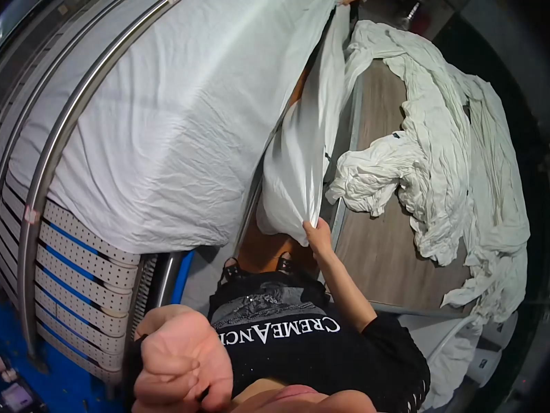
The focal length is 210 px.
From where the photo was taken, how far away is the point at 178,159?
476mm

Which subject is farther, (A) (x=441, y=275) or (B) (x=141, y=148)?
(A) (x=441, y=275)

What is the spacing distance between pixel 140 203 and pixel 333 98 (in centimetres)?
99.3

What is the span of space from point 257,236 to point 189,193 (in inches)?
34.28

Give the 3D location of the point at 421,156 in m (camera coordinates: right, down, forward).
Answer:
(0.703, -0.239, 0.818)

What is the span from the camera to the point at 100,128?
375 mm

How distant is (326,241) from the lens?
1.632 feet

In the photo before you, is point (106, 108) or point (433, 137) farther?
point (433, 137)

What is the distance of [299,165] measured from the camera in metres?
0.846

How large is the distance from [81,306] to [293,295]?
0.529 metres

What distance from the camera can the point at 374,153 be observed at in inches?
34.69

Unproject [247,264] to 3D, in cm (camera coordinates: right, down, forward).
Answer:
(-17.5, 37.4, 131.7)

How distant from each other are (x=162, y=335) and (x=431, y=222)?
1110 mm

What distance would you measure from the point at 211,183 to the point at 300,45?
110.1 cm

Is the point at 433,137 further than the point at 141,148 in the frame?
Yes

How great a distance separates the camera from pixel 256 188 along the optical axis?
138.7 centimetres

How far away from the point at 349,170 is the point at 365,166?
73 millimetres

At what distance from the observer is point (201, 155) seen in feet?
1.870

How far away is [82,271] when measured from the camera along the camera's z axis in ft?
1.080

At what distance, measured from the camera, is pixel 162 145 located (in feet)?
1.399

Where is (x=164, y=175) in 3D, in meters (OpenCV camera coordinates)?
(-0.256, -0.074, 0.443)
